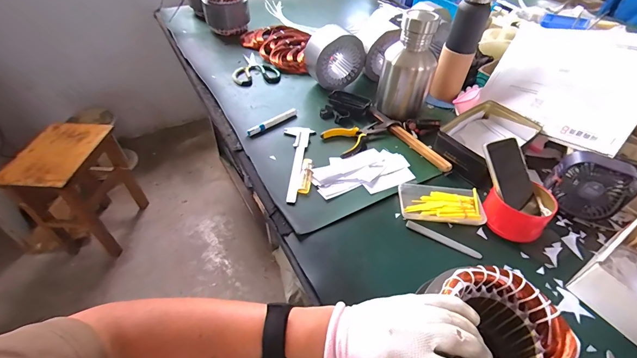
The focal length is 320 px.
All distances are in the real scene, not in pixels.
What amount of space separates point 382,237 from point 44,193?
123.2 centimetres

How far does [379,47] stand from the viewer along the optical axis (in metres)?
0.86

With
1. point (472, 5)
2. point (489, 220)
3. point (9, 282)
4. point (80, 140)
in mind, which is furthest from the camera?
point (9, 282)

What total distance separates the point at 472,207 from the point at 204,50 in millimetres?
909

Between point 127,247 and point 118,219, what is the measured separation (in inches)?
9.52

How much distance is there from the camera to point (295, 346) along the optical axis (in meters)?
0.33

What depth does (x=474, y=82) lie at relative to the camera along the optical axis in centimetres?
89.0

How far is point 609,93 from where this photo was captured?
0.64m

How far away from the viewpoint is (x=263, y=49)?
102.5 centimetres

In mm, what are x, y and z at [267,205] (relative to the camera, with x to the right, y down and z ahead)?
(-94, 49, 591)

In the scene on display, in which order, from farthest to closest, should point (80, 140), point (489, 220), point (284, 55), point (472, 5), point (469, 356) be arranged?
point (80, 140) > point (284, 55) > point (472, 5) > point (489, 220) > point (469, 356)

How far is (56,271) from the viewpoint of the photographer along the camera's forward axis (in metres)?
1.39

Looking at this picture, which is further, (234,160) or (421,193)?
(234,160)

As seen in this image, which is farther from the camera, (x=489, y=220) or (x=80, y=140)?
(x=80, y=140)

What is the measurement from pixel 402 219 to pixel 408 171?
12.3 cm

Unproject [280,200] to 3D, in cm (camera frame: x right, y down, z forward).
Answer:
(-6.9, 4.0, 58.8)

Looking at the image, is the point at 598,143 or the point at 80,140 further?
the point at 80,140

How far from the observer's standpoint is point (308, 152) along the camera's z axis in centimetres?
69.4

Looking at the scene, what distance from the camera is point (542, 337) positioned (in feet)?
1.08

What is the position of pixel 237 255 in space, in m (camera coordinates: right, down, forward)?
(-0.354, 0.333, 1.407)

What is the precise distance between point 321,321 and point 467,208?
14.89 inches

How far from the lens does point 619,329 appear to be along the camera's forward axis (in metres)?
0.45

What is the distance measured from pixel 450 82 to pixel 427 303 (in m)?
0.72
